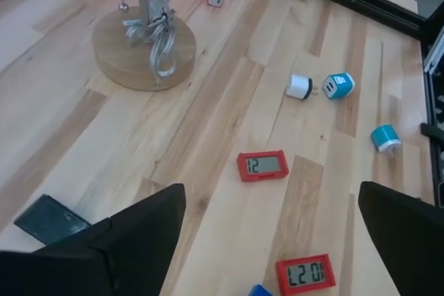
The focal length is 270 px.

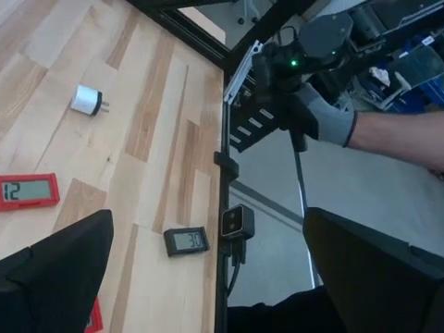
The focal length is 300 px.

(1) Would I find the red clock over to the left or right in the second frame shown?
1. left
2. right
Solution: 1. left
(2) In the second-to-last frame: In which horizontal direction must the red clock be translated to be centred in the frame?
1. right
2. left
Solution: 2. left
